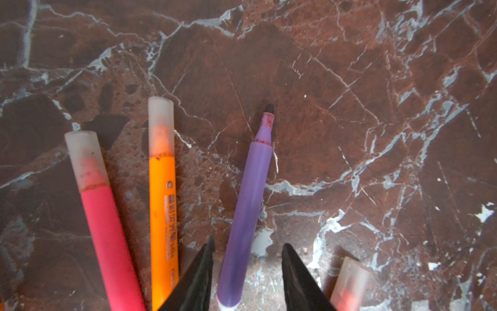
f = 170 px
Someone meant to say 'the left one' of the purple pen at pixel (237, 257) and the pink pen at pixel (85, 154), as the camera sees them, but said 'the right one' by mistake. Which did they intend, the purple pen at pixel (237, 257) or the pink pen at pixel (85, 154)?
The pink pen

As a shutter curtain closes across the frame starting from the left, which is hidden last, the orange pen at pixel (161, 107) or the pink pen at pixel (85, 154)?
The orange pen

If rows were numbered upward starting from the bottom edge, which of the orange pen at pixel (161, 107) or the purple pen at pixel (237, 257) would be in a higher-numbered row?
The orange pen

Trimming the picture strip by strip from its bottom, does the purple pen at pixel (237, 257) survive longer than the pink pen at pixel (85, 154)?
No

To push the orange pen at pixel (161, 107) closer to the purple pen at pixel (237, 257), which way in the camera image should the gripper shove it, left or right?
Right

